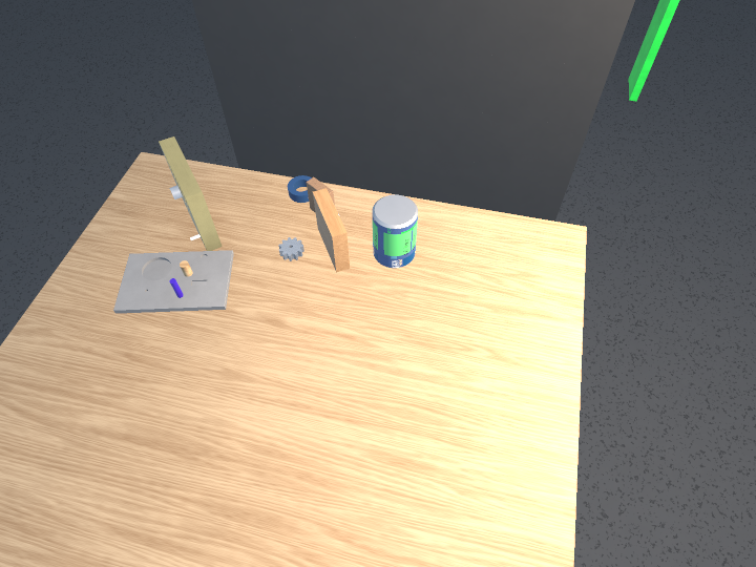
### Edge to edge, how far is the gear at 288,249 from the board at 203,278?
8.1 cm.

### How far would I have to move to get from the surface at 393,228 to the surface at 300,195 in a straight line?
24.8 cm.

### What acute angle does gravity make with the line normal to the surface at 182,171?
0°.

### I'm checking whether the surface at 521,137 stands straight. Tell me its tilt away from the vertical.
0°.

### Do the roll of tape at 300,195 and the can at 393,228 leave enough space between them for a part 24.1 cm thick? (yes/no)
No.

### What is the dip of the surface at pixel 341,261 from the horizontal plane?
90°.

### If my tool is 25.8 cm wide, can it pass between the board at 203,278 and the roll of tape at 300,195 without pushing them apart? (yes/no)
No.

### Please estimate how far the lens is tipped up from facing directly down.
36°.

